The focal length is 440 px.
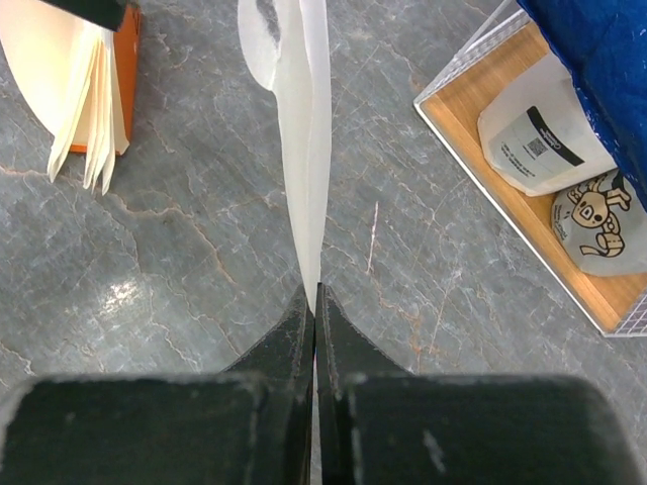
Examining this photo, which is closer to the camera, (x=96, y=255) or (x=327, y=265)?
(x=96, y=255)

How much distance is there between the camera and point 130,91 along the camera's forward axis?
1.171 feet

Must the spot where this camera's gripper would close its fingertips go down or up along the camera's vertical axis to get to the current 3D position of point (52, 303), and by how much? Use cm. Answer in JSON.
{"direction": "down", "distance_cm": 2.8}

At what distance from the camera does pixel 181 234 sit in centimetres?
35.6

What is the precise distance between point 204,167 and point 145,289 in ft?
0.372

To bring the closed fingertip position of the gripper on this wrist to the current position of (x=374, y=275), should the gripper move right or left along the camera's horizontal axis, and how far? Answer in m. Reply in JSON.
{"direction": "right", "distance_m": 0.049}

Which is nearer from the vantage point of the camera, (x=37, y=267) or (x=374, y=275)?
(x=37, y=267)

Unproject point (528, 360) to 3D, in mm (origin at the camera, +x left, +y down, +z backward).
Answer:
(-193, 111, -410)

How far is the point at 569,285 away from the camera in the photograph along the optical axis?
43.1 cm

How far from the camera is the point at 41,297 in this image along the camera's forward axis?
32.1 cm

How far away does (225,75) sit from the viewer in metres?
0.396

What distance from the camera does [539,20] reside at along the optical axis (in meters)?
0.259

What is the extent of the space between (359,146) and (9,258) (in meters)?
0.303

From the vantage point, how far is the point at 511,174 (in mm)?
414

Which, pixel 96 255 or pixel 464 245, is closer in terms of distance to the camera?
pixel 96 255

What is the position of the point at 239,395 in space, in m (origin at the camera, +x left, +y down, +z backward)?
(0.007, 0.012, -0.034)

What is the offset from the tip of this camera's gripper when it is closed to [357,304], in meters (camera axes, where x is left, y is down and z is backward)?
(-0.033, 0.036, -0.231)

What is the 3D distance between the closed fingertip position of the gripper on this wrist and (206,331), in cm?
22.2

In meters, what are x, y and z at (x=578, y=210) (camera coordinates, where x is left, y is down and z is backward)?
(-0.233, -0.029, -0.397)

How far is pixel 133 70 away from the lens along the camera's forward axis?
0.365 meters

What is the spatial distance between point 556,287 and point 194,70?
0.405m

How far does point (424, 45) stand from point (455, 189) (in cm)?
15.9

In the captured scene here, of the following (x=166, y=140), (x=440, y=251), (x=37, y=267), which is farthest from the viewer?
(x=440, y=251)

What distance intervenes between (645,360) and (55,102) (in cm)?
58.8

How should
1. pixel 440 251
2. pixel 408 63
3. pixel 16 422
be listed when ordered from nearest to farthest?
pixel 16 422, pixel 440 251, pixel 408 63

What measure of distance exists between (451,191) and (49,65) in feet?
1.151

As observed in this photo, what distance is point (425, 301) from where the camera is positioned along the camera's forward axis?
0.397 meters
